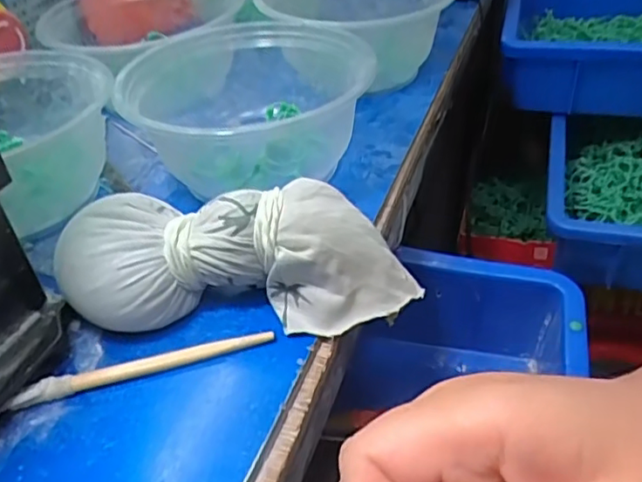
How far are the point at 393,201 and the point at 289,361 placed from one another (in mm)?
127

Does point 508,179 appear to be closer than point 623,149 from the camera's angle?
No

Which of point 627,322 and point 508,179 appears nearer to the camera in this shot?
point 627,322

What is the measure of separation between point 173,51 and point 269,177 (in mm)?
103

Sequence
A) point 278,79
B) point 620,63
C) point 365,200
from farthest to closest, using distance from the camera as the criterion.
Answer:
point 620,63, point 278,79, point 365,200

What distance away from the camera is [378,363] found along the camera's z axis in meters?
0.40

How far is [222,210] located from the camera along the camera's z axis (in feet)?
0.81

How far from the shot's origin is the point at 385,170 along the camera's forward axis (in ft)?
1.14

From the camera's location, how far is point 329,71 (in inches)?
14.30

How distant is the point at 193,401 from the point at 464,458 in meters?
0.12

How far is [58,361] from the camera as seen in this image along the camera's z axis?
0.26 metres

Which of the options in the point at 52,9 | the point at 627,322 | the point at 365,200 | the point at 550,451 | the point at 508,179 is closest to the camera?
the point at 550,451

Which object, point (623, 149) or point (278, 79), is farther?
point (623, 149)

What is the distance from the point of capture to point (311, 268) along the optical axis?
0.809ft

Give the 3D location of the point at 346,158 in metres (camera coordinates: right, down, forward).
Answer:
(0.015, -0.049, 0.360)

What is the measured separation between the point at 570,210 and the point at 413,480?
18.75 inches

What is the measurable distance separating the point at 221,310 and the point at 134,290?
41mm

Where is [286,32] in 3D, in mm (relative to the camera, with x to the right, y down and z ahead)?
(-21, -127, 371)

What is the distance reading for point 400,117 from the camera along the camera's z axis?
1.290ft

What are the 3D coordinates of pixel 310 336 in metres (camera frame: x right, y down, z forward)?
(-0.004, 0.040, 0.254)

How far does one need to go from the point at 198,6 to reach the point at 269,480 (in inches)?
14.69

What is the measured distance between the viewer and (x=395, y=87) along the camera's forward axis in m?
0.42

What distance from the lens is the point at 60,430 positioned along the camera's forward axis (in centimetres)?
23.0
